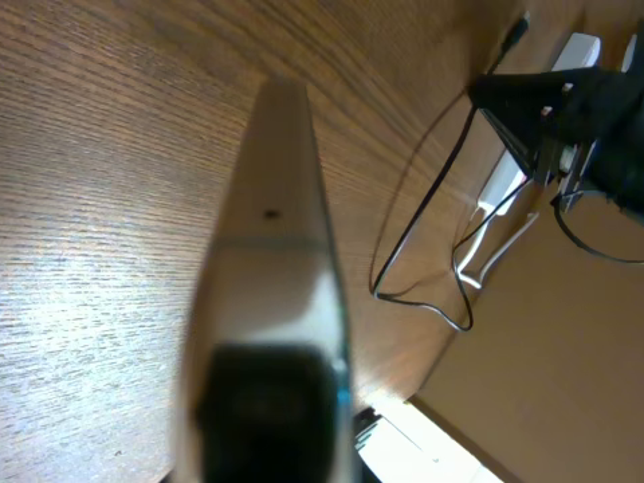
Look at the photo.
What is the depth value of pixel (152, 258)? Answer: Roughly 17.3 centimeters.
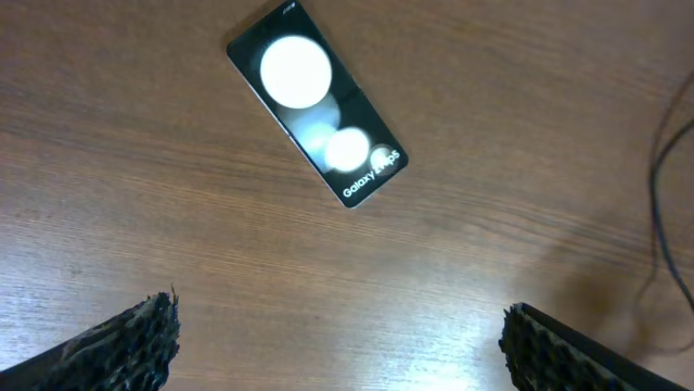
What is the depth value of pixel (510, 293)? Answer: Roughly 35.6 centimeters.
